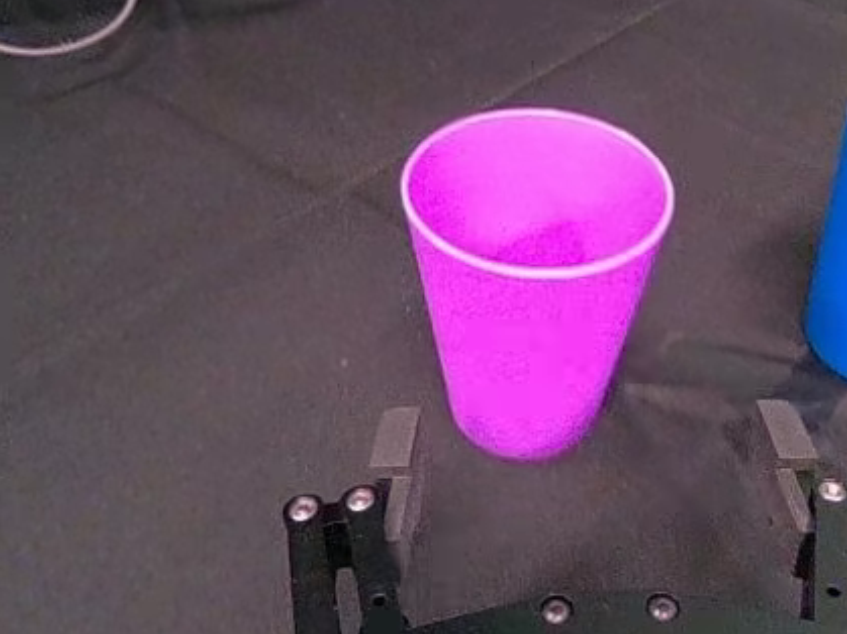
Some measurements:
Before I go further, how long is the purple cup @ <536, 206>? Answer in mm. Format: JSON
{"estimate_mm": 89}
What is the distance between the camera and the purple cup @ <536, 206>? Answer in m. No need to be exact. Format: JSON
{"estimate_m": 0.23}
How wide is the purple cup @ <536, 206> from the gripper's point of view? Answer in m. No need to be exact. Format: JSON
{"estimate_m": 0.06}
